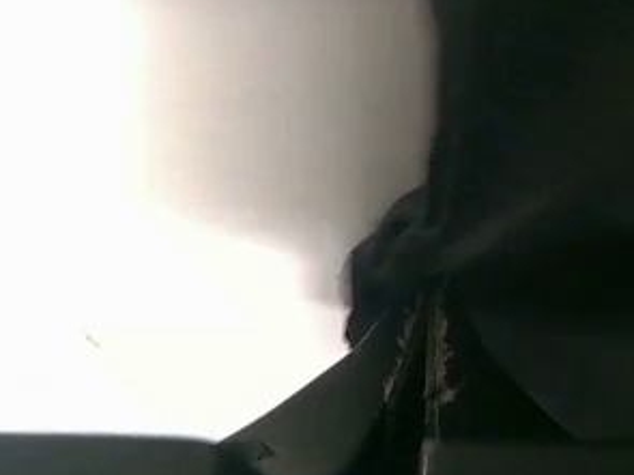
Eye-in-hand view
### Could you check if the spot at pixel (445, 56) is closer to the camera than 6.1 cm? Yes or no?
No

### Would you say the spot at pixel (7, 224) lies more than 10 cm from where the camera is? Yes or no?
Yes

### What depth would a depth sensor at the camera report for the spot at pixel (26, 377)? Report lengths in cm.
About 16.9 cm.

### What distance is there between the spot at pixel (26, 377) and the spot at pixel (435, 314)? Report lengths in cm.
~8.5 cm

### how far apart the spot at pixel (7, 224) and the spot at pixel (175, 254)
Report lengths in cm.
That's roughly 2.6 cm.

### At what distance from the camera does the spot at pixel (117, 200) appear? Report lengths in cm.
About 14.1 cm from the camera.

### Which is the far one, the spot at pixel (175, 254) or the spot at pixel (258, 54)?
The spot at pixel (175, 254) is further away.

